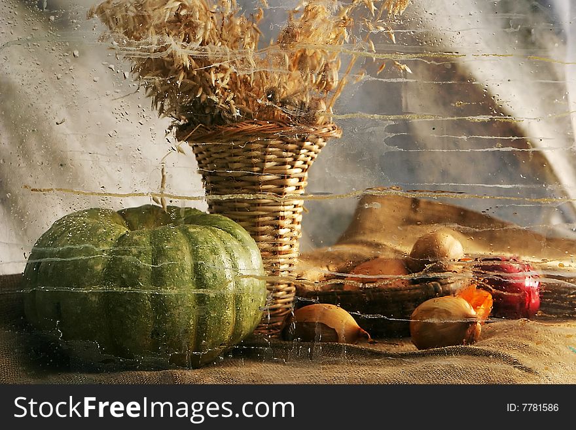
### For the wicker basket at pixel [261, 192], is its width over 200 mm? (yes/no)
no

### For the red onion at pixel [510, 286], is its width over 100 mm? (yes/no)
no

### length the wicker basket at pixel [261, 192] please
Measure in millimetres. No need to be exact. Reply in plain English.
It comes to about 231 mm.

